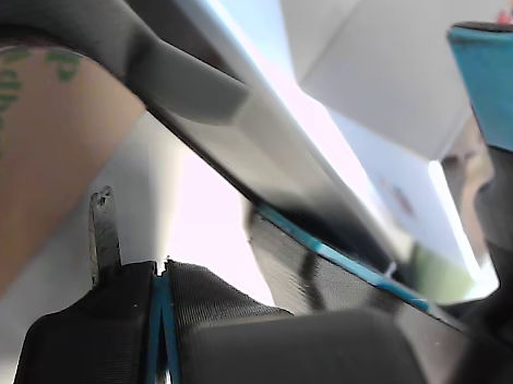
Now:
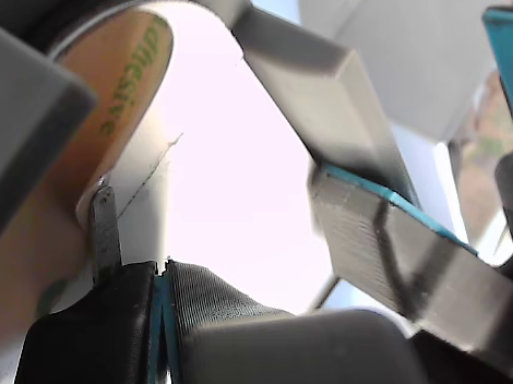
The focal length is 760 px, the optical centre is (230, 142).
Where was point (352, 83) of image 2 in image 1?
[257, 129]
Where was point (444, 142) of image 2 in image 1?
[438, 160]
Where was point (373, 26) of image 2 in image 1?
[365, 35]
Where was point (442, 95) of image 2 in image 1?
[435, 108]
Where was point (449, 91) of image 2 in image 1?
[442, 104]
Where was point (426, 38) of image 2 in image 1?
[420, 47]
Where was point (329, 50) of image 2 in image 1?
[230, 93]
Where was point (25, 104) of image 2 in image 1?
out of view
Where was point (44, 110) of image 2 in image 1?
out of view
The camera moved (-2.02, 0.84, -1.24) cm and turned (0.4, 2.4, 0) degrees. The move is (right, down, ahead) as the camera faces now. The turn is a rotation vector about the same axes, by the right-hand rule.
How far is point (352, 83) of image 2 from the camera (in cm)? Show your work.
In image 1: (257, 129)
Lens distortion: small
Corrected for the turn = (257, 129) rotated by (-0.4, -2.4, 0) degrees = (225, 134)
Shift in x = 225 - 352 = -127 px
Pixels from centre = 225 - 230 = -5 px
Depth = (focal length * move right - pixels from centre * move ahead) / shift = (760 * (-2.02) - (-5) * (-1.24)) / (-127) = (-1535.2 - 6.2) / (-127) = -1541.4 / (-127) = 12.1 cm
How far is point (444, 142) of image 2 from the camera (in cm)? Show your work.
In image 1: (438, 160)
Lens distortion: too large to triangulate
Estimated depth: about 30.6 cm
